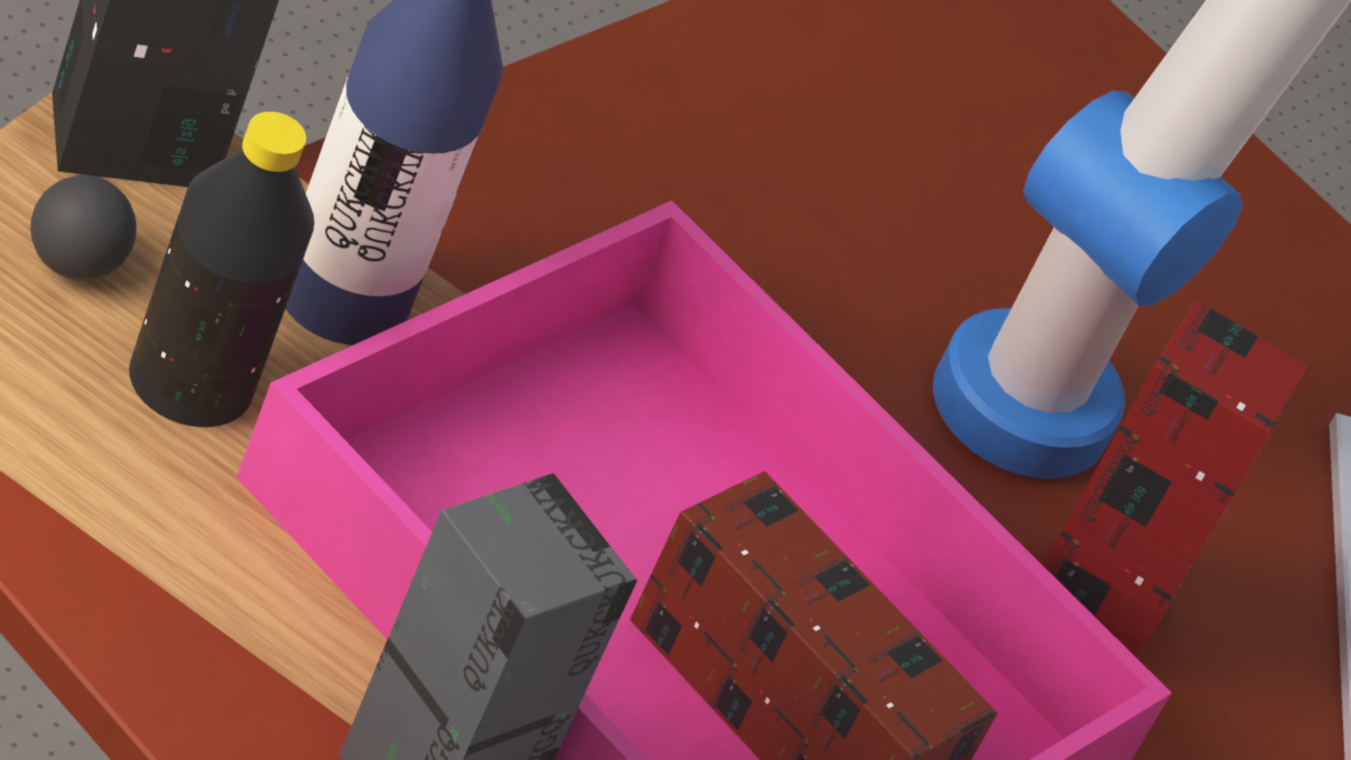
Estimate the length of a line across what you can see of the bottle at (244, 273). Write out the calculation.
True span ≈ 6.7 cm
Opposite edges: (168, 247), (291, 289)
Span in the image = sqrt((291 - 168)^2 + (289 - 247)^2) = 130 px
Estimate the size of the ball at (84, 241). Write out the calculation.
True span ≈ 5.6 cm
Opposite edges: (78, 175), (88, 280)
Span in the image = sqrt((88 - 78)^2 + (280 - 175)^2) = 105 px
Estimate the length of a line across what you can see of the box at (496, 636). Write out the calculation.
True span ≈ 9.9 cm
Opposite edges: (404, 598), (592, 676)
Span in the image = sqrt((592 - 404)^2 + (676 - 598)^2) = 204 px
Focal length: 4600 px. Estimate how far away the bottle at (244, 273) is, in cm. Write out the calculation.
Depth = focal length * true span / span in the image = 4600 * 6.7 / 130 = 237.1 cm
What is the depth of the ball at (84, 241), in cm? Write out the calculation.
Depth = focal length * true span / span in the image = 4600 * 5.6 / 105 = 245.3 cm
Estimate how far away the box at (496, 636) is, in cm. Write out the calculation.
Depth = focal length * true span / span in the image = 4600 * 9.9 / 204 = 223.2 cm
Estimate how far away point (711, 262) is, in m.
2.54
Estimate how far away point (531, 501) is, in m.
2.21
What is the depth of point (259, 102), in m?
3.98
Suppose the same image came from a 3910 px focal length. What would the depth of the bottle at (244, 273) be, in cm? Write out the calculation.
Depth = focal length * true span / span in the image = 3910 * 6.7 / 130 = 201.5 cm
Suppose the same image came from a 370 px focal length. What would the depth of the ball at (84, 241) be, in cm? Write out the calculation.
Depth = focal length * true span / span in the image = 370 * 5.6 / 105 = 19.7 cm
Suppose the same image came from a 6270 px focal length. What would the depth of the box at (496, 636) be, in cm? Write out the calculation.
Depth = focal length * true span / span in the image = 6270 * 9.9 / 204 = 304.3 cm
